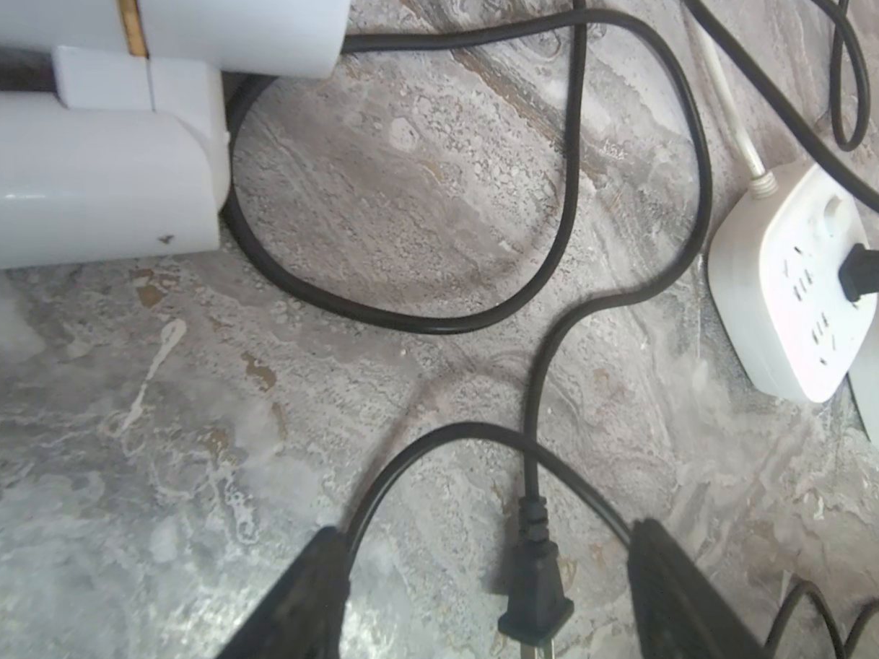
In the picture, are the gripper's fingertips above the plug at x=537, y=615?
Yes.
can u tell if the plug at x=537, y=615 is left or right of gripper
Right.
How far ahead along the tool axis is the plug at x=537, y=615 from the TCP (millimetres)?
30 millimetres.
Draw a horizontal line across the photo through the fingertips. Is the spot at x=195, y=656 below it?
Yes.
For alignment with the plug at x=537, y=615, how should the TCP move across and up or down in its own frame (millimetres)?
16 millimetres to the right / 76 millimetres down.
